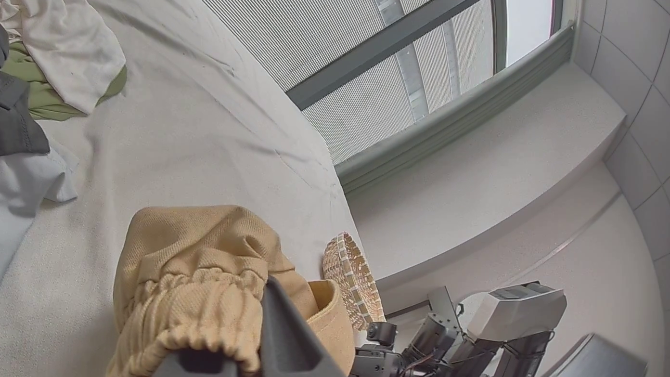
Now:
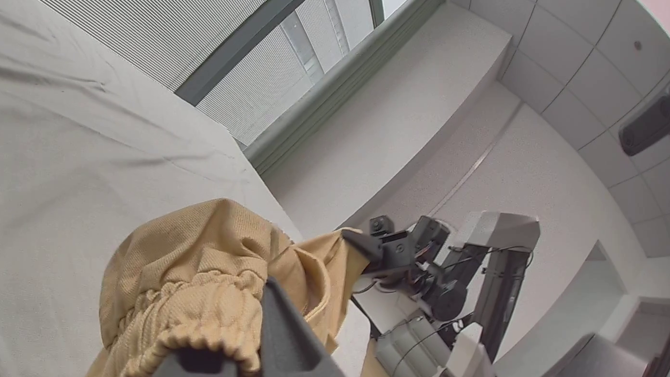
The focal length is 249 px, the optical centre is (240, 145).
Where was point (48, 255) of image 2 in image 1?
[176, 203]
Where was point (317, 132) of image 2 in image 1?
[411, 168]
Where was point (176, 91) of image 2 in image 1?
[287, 92]
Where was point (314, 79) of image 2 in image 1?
[418, 113]
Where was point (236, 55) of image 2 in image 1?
[352, 70]
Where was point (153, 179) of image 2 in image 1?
[264, 167]
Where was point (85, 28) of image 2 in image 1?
[218, 15]
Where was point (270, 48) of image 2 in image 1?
[387, 72]
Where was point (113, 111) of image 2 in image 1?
[239, 95]
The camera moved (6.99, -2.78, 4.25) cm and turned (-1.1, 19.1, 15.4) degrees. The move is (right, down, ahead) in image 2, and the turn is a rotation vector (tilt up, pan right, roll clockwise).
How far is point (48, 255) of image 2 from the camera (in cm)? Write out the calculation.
Match in image 1: (176, 203)
Lens distortion: too large to triangulate
Depth: about 24.0 cm
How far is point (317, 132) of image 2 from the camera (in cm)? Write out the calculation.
Match in image 1: (411, 168)
Lens distortion: too large to triangulate
Depth: about 218.2 cm
